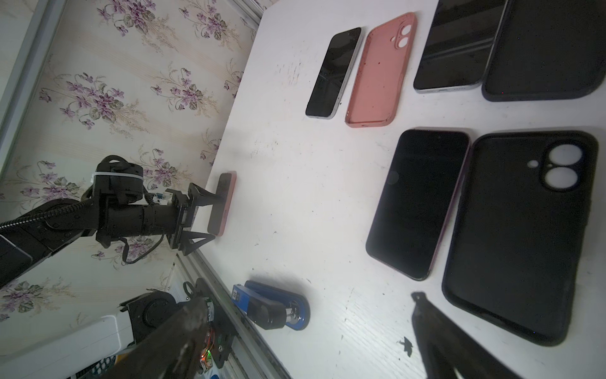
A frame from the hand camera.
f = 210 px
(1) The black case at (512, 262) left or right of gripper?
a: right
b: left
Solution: a: right
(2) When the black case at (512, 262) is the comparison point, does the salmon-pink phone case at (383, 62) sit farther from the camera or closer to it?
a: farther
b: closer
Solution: a: farther
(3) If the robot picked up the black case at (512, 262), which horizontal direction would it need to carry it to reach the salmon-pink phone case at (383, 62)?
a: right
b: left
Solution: b: left
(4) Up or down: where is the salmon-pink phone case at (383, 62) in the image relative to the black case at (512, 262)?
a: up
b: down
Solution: a: up
